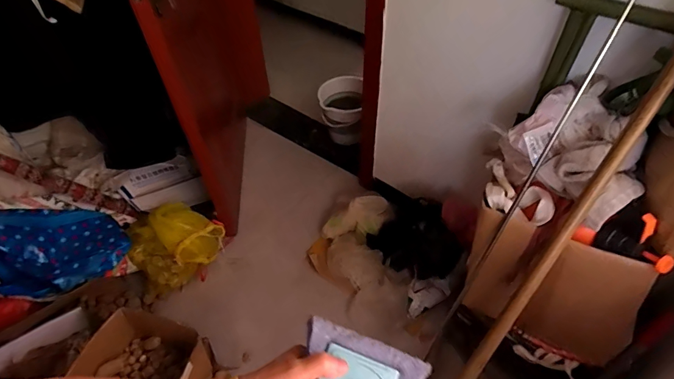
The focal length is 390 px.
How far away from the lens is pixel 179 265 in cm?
141.6

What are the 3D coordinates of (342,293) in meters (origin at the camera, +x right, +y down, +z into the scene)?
(0.020, 0.393, 1.491)

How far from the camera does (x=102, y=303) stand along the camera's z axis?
1405 mm

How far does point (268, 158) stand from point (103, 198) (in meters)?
0.726

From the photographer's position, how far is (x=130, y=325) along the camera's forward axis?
1141 mm

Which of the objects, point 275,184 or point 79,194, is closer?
point 79,194

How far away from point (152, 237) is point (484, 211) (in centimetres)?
113.6

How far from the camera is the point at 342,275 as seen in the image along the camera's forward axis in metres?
1.499

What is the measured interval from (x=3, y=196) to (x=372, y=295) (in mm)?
1226

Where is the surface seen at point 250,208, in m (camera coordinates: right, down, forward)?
(-0.404, 0.090, 1.849)

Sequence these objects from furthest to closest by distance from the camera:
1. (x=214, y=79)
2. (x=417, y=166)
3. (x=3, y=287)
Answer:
(x=214, y=79) → (x=417, y=166) → (x=3, y=287)

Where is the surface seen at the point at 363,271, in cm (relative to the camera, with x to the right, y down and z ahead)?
(9.9, 30.6, 147.5)

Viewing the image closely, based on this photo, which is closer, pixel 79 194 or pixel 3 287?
pixel 3 287

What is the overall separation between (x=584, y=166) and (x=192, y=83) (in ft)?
5.241

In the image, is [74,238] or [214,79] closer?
[74,238]

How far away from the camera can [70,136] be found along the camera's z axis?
1383mm

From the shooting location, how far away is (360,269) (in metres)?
1.482

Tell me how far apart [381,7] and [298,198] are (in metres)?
0.952

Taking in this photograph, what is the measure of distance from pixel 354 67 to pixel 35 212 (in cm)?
161.4

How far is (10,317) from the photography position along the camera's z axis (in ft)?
3.762

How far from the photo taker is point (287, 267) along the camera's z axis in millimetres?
1565

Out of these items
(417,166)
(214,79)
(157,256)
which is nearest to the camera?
(157,256)

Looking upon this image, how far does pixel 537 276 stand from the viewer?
30.89 inches
